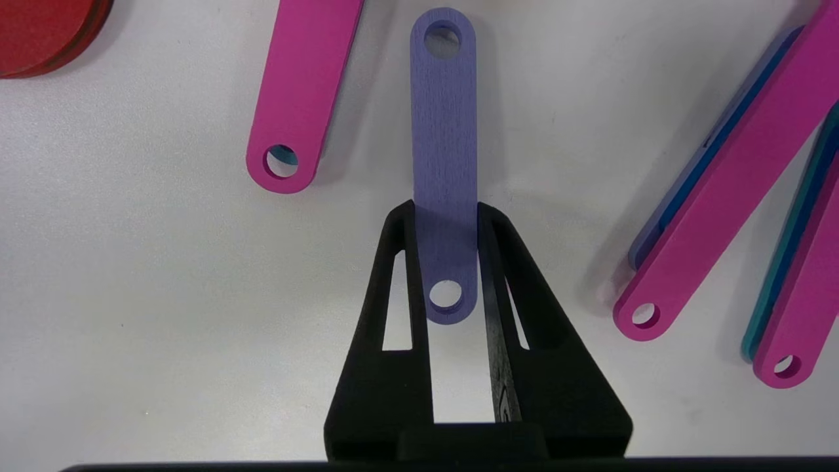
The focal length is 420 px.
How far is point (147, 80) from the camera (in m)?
0.12
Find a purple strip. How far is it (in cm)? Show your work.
Location: (445, 118)
Opposite edges: (413, 166), (476, 165)
Span in the image = sqrt((476 - 413)^2 + (166 - 165)^2) = 63 px
Actual span ≈ 1.7 cm
Distance = focal length * actual span / span in the image = 420 * 1.7 / 63 = 11.3 cm
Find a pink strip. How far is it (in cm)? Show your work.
Location: (301, 92)
Opposite edges: (261, 83), (335, 100)
Span in the image = sqrt((335 - 261)^2 + (100 - 83)^2) = 76 px
Actual span ≈ 2.1 cm
Distance = focal length * actual span / span in the image = 420 * 2.1 / 76 = 11.6 cm
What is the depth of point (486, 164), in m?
0.13
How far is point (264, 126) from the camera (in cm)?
11.8
